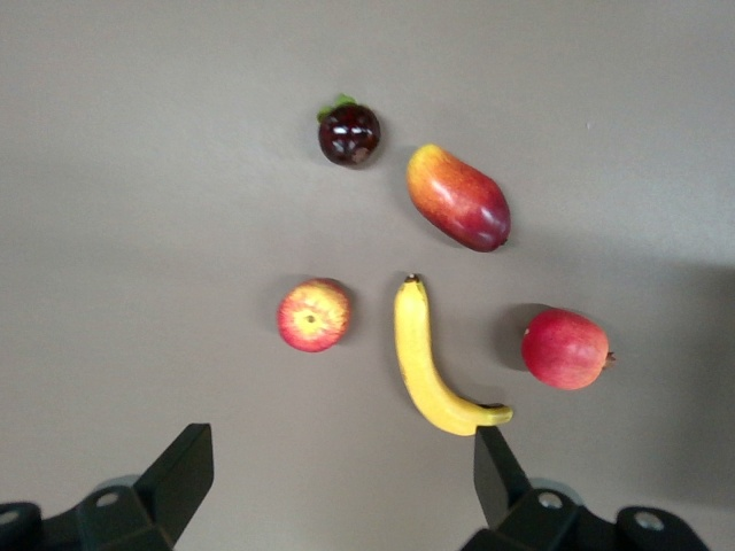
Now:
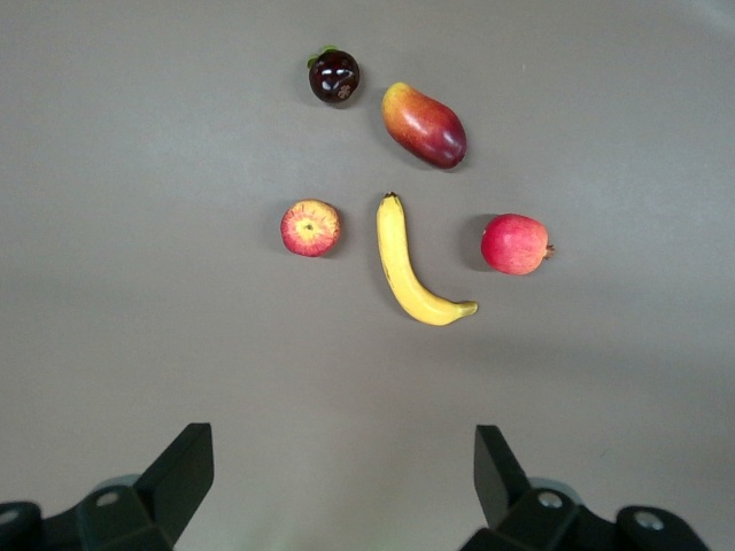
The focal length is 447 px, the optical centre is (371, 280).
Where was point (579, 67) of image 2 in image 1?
[662, 128]
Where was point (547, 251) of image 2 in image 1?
[606, 362]
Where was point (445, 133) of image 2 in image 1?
[483, 211]
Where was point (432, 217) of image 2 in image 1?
[463, 304]
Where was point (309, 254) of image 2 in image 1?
[309, 349]
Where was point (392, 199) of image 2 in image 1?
[414, 285]
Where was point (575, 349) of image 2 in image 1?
[632, 470]
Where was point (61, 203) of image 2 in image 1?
[33, 263]
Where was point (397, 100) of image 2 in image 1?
[426, 169]
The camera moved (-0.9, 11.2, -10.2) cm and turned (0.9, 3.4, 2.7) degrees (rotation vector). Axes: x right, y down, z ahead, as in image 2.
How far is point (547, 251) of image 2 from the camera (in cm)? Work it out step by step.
Match in image 1: (606, 362)
Lens distortion: small
Without the rotation = (606, 362) rotated by (-0.9, -3.4, -2.7) degrees = (577, 357)
Disparity in y = 357 - 251 = 106 px
Pixels from centre = 357 - 280 = 77 px
Depth = (focal length · move down - pixels from centre · move ahead) / disparity = (447 · 11.2 - 77 · (-10.2)) / 106 = (5006.4 - (-785.4)) / 106 = 5791.8 / 106 = 54.6 cm
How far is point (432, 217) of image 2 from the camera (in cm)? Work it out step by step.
Match in image 1: (463, 304)
Lens distortion: small
Without the rotation = (463, 304) rotated by (-0.9, -3.4, -2.7) degrees = (437, 307)
Disparity in y = 307 - 217 = 90 px
Pixels from centre = 307 - 280 = 27 px
Depth = (focal length · move down - pixels from centre · move ahead) / disparity = (447 · 11.2 - 27 · (-10.2)) / 90 = (5006.4 - (-275.4)) / 90 = 5281.8 / 90 = 58.7 cm
